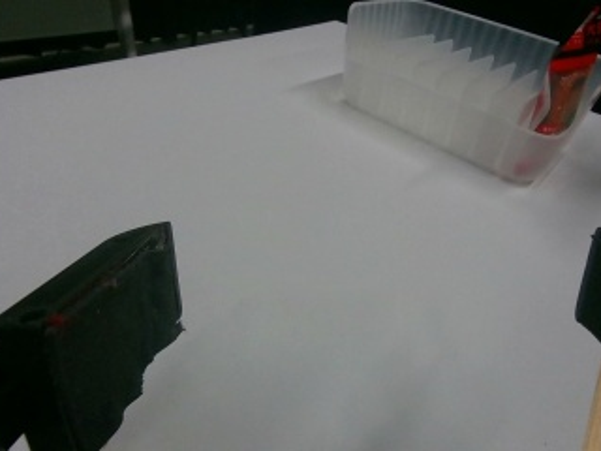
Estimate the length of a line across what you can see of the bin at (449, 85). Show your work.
Actual span ≈ 22.2 cm
Edge pixels: (344, 71), (587, 111)
Span in pixels = √((587 - 344)² + (111 - 71)²) = 246 px
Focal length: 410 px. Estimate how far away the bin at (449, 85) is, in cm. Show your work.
Distance from the camera = focal length · actual span / span in pixels = 410 · 22.2 / 246 = 37.0 cm
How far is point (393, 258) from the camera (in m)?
0.260
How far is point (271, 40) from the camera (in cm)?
56.5
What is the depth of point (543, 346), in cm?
22.3
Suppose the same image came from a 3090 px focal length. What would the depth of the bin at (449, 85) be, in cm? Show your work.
Distance from the camera = focal length · actual span / span in pixels = 3090 · 22.2 / 246 = 278.9 cm
